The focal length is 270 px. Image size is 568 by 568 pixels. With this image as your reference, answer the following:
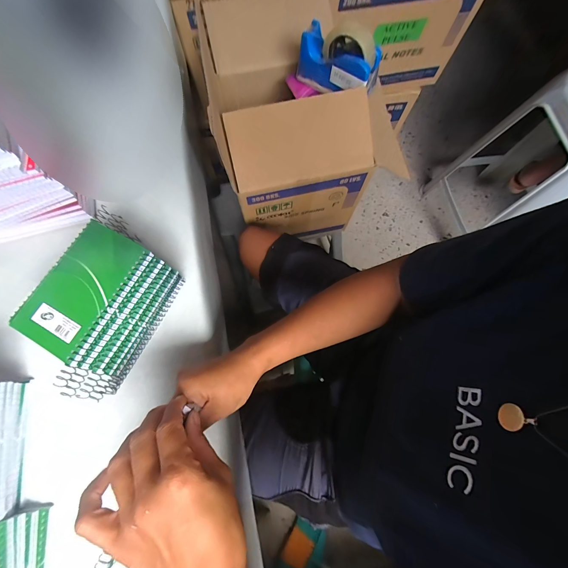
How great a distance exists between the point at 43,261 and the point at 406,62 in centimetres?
99.8

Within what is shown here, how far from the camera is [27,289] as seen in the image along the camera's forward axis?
35.2 cm

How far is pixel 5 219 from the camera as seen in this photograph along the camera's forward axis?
33.0cm

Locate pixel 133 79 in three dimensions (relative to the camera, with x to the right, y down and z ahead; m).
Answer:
(-0.408, -0.554, 0.734)

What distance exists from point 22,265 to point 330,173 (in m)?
0.52

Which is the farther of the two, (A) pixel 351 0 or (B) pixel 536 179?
(B) pixel 536 179

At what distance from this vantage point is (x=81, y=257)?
0.28 m

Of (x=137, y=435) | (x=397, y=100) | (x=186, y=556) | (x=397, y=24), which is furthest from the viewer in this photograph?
(x=397, y=100)

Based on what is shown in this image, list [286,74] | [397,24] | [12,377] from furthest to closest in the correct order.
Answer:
[397,24] > [286,74] > [12,377]

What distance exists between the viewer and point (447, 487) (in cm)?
18.7

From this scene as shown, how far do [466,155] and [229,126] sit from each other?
953 mm

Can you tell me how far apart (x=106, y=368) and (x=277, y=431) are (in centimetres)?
27.1

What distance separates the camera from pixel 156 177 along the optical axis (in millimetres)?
963

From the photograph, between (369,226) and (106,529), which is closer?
(106,529)

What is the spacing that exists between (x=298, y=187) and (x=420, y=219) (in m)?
0.92

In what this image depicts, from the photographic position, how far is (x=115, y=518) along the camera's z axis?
176 millimetres

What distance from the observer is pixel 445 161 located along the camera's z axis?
1406 mm

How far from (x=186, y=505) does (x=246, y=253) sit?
0.42 m

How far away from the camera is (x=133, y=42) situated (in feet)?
2.14

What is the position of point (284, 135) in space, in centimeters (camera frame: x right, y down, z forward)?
(0.0, -28.3, 51.8)

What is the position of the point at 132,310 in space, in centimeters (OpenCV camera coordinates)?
(-16.0, 2.8, 28.2)

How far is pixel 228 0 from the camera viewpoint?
57.8cm

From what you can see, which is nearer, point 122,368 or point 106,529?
point 106,529
